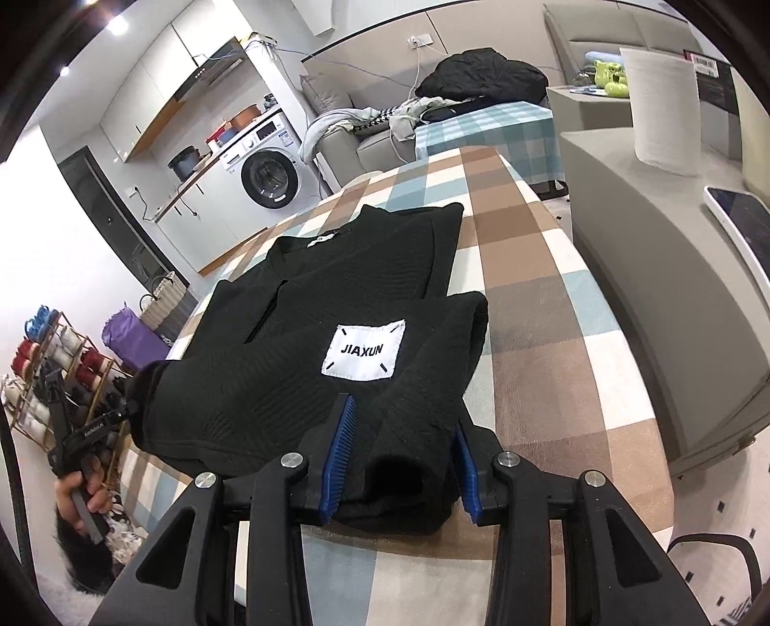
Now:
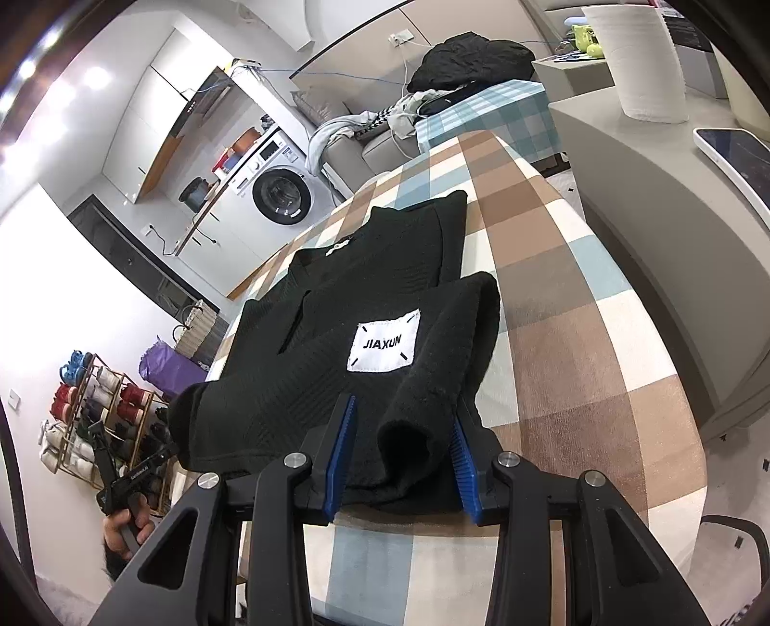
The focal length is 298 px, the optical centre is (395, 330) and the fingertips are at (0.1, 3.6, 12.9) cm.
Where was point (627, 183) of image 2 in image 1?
[629, 224]
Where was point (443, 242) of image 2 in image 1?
[435, 253]
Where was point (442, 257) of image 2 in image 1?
[432, 269]
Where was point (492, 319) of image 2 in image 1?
[477, 340]
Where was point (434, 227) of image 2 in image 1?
[427, 236]
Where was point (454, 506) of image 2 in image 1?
[421, 528]
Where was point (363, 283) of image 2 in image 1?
[344, 281]
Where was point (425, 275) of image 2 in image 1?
[412, 284]
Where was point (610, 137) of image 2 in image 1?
[619, 178]
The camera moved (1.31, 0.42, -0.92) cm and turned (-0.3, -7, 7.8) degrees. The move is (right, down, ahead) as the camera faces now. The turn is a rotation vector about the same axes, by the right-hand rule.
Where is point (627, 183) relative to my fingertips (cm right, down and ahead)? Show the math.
In image 1: (629, 224)
Lens distortion: too large to triangulate
Depth by eye ≈ 17.0 cm
Right of the camera ≈ 19.7 cm
Down from the camera ≈ -12.5 cm
From the fingertips = (right, down, depth) − fingertips = (19.7, -12.5, 17.0) − (0.1, 3.6, 12.9) = (19.6, -16.1, 4.1) cm
Between the fingers? no
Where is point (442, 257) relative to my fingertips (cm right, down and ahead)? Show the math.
In image 1: (432, 269)
Lens distortion: too large to triangulate
Depth by eye ≈ 26.4 cm
Right of the camera ≈ 4.3 cm
Down from the camera ≈ -6.7 cm
From the fingertips = (right, down, depth) − fingertips = (4.3, -6.7, 26.4) − (0.1, 3.6, 12.9) = (4.2, -10.3, 13.5) cm
Between the fingers? no
